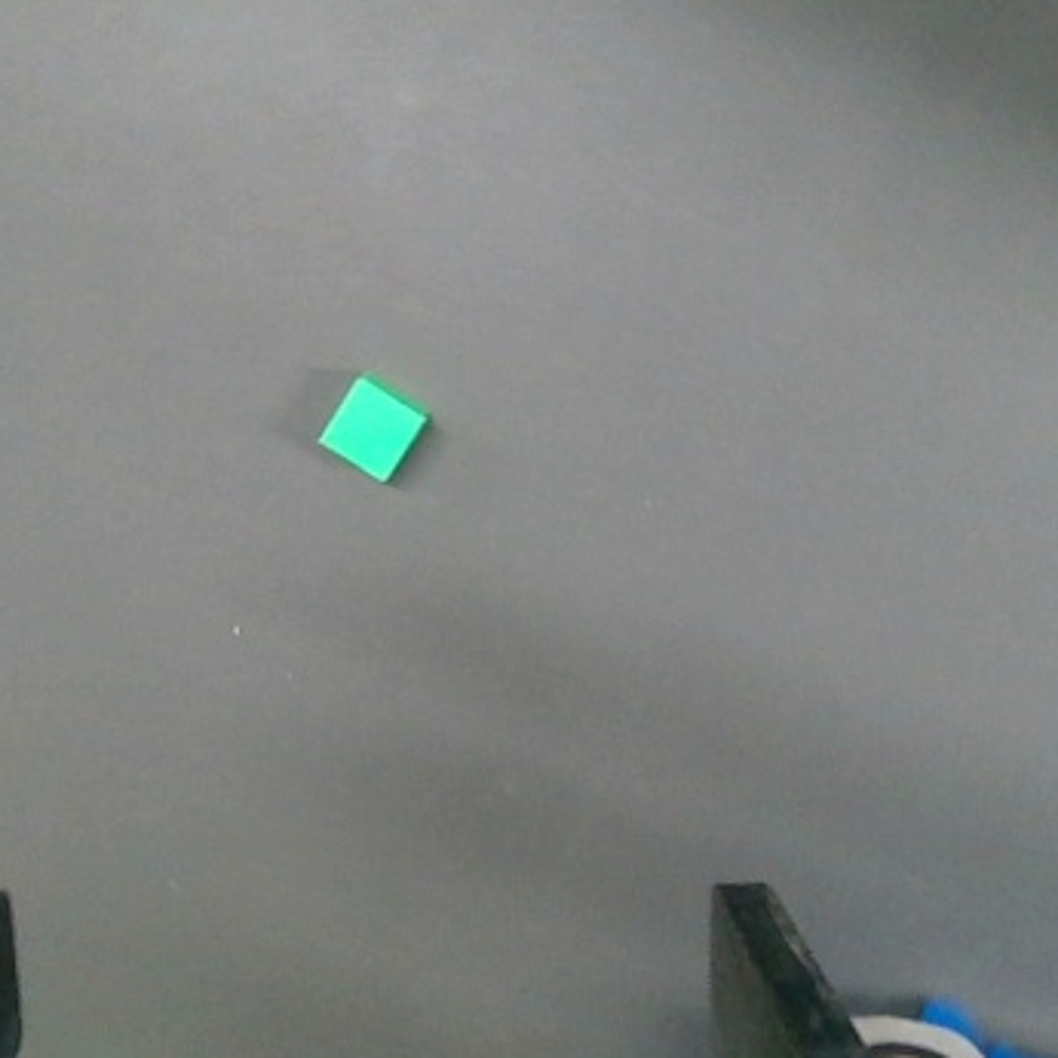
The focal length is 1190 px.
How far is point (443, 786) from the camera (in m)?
0.61
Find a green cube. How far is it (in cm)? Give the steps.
Pixel: (375, 427)
Edges: (353, 465), (397, 391)
Size in pixels = √((397 - 353)² + (465 - 391)²) = 86 px
Physical size ≈ 4.1 cm
Depth = focal length × physical size / size in pixels = 1190 × 4.1 / 86 = 56.7 cm
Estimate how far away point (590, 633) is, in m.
0.59
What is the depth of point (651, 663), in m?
0.59
